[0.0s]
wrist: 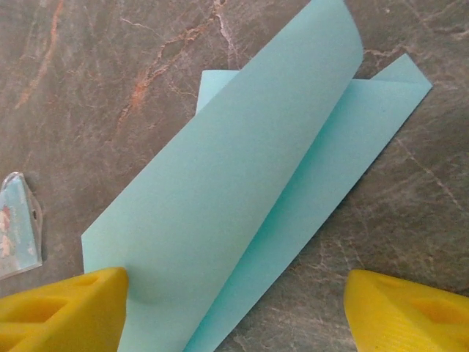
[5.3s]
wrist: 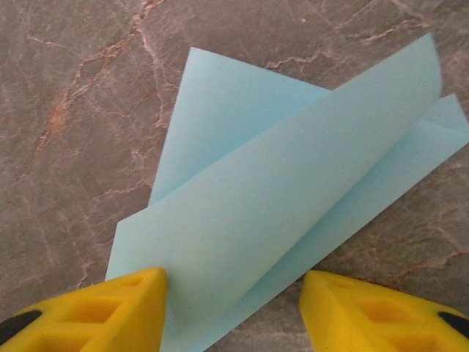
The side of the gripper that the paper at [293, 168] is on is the right.
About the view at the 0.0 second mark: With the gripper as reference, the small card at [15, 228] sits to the left.
